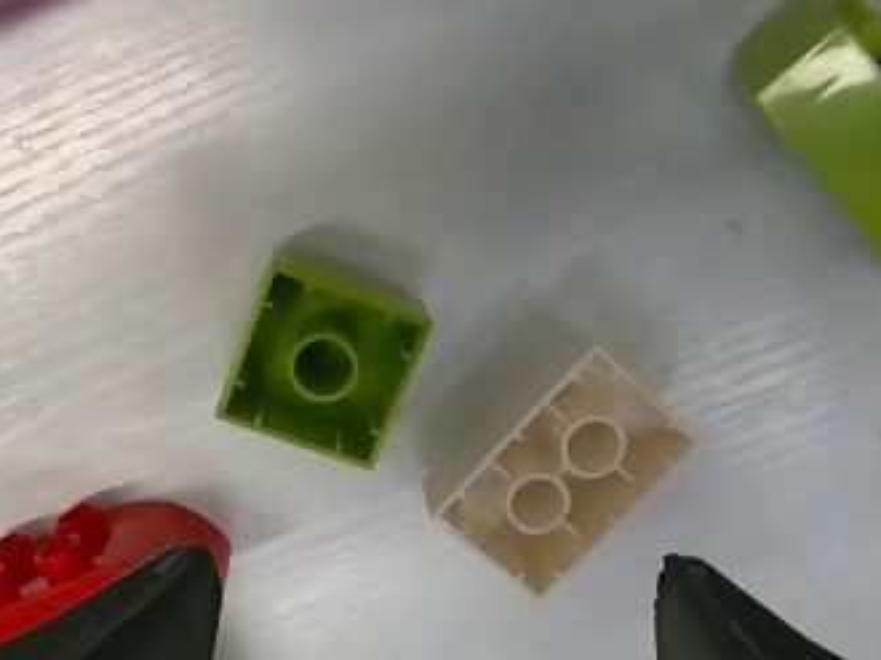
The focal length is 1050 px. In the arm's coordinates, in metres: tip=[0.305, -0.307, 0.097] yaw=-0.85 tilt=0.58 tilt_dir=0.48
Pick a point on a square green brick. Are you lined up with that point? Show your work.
Square green brick: pixel (332, 348)
Spot straight below the gripper: (388, 454)
Gap right in the image ≈ -0.010 m
Gap up in the image ≈ 0.020 m
Image right, in the arm's axes = (cos(yaw), sin(yaw)) = (cos(-0.85), sin(-0.85)) = (0.660, -0.751)
Image up, in the arm's axes = (-sin(yaw), cos(yaw)) = (0.751, 0.660)
Move = gap right × image right + gap up × image up = -0.010 × (0.660, -0.751) + 0.020 × (0.751, 0.660) = (0.008, 0.021) m
New position = tip + move = (0.305, -0.307) + (0.008, 0.021) = (0.313, -0.286) m
Distance to move = √(0.008² + 0.021²) = 0.022 m
Lined up (within 0.02 m)? 0.022 ≥ 0.02, so no
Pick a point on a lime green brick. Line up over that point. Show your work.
Lime green brick: pixel (812, 73)
Spot straight below the gripper: (388, 454)
Gap right in the image ≈ 0.072 m
Gap up in the image ≈ 0.070 m
Image right, in the arm's axes = (cos(yaw), sin(yaw)) = (cos(-0.85), sin(-0.85)) = (0.660, -0.751)
Image up, in the arm's axes = (-sin(yaw), cos(yaw)) = (0.751, 0.660)
Move = gap right × image right + gap up × image up = 0.072 × (0.660, -0.751) + 0.070 × (0.751, 0.660) = (0.100, -0.008) m
New position = tip + move = (0.305, -0.307) + (0.100, -0.008) = (0.405, -0.315) m
Distance to move = √(0.100² + (-0.008)²) = 0.100 m
Lined up to begin with (within 0.02 m)? 0.100 ≥ 0.02, so no
